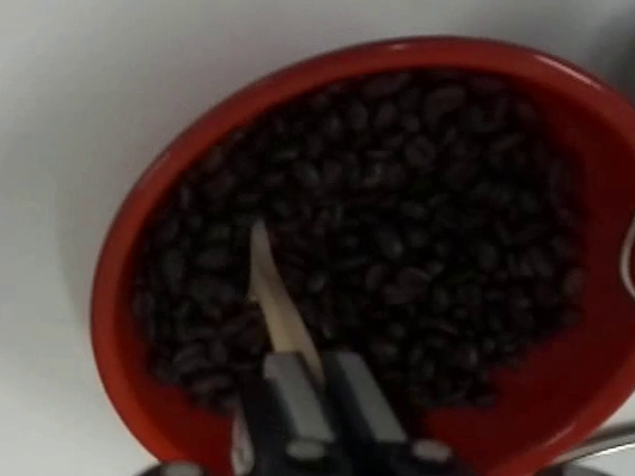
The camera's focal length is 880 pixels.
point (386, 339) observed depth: 29.4 cm
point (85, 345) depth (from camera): 31.1 cm
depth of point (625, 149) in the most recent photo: 24.7 cm
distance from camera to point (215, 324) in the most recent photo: 28.2 cm
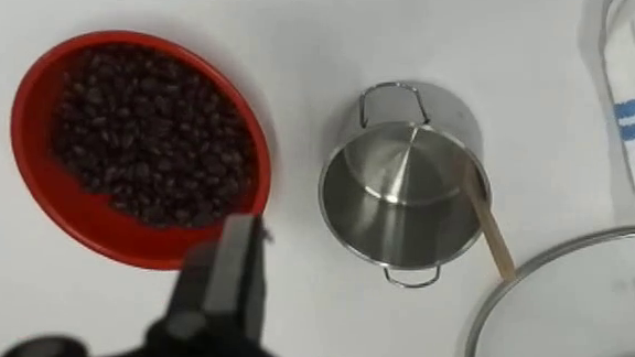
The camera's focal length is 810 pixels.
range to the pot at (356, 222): 48.6 cm
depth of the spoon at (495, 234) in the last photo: 41.0 cm
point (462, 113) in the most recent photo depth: 47.0 cm
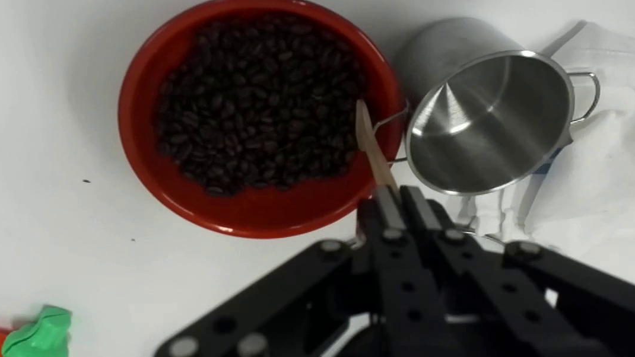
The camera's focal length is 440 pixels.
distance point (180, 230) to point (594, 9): 34.2 cm
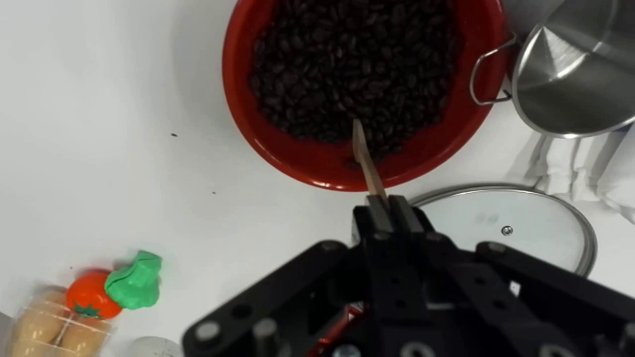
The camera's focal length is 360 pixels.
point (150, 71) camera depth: 27.5 cm
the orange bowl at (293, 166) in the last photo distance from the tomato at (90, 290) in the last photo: 29.6 cm
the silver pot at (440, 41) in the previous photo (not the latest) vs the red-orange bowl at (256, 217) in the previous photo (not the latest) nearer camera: the silver pot
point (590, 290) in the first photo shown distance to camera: 28.5 cm
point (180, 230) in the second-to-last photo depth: 36.9 cm
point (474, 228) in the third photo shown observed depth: 37.4 cm
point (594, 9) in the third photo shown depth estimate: 27.5 cm
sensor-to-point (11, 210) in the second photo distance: 60.9 cm
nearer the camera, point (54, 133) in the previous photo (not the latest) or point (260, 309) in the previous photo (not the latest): point (260, 309) in the previous photo (not the latest)
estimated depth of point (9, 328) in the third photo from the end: 67.7 cm
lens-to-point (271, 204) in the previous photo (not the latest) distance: 29.5 cm
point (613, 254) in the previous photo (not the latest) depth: 42.2 cm
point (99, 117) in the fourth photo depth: 30.2 cm
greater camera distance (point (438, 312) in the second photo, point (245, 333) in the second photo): point (438, 312) in the second photo
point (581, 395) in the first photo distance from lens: 28.3 cm
